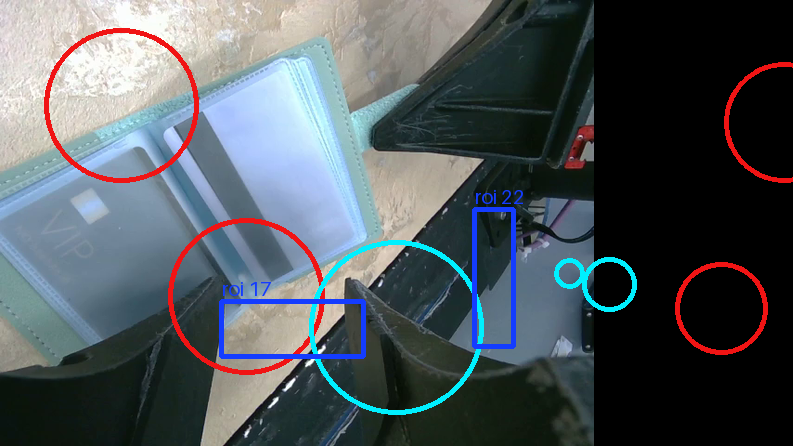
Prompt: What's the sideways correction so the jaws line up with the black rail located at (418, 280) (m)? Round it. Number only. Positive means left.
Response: -0.10

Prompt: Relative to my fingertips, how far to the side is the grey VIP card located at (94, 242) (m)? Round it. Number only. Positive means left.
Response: +0.07

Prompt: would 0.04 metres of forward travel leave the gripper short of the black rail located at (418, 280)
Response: yes

